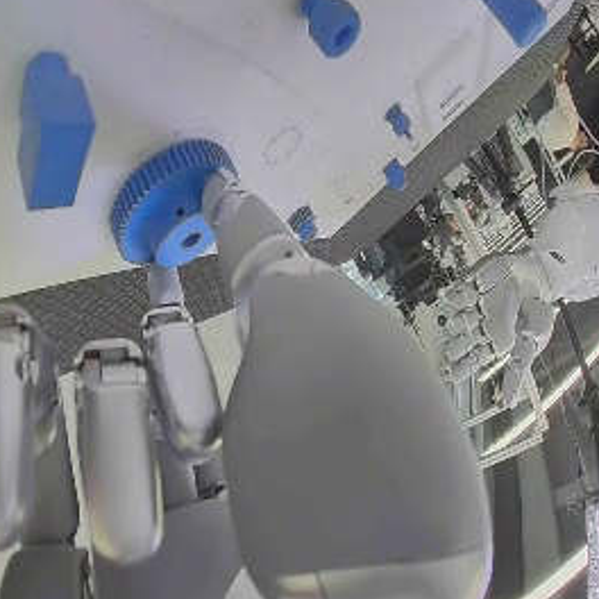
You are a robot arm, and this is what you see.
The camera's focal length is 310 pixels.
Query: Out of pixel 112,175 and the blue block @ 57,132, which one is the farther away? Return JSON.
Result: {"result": "pixel 112,175"}
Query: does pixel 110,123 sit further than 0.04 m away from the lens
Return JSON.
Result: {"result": true}
